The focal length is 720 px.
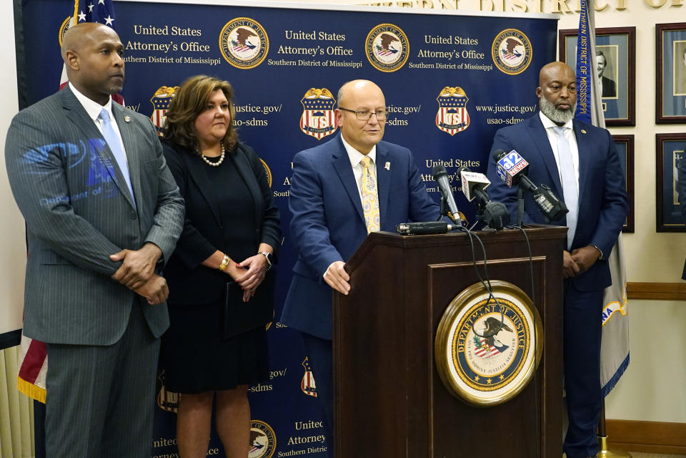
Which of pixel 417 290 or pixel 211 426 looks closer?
pixel 417 290

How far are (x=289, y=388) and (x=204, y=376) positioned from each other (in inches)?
28.5

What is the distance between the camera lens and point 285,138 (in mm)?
3621

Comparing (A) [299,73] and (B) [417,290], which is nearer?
(B) [417,290]

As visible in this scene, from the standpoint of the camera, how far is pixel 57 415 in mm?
2504

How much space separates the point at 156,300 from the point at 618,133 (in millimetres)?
2821

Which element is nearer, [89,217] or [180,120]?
[89,217]

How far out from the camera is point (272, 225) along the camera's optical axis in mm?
3279

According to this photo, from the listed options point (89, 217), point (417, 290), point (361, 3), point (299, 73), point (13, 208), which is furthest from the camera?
point (361, 3)

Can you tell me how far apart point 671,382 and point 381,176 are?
8.15 feet

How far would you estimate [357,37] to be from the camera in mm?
3711

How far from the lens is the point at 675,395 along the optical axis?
164 inches

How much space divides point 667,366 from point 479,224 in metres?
1.43

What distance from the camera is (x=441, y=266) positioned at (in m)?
2.04

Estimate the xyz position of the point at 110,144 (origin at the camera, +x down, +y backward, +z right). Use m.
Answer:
(-0.31, -2.64, -0.86)

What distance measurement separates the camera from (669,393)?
418 cm

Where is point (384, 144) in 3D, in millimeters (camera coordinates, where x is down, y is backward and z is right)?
(-344, -2912, 167)

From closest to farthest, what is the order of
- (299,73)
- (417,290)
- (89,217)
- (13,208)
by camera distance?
(417,290) < (89,217) < (13,208) < (299,73)

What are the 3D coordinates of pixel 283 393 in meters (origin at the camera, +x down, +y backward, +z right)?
(0.84, -3.67, -0.31)

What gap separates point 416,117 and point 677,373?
2142 mm

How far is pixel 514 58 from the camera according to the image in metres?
3.92

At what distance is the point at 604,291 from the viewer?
147 inches

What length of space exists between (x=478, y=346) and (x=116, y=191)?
139 cm
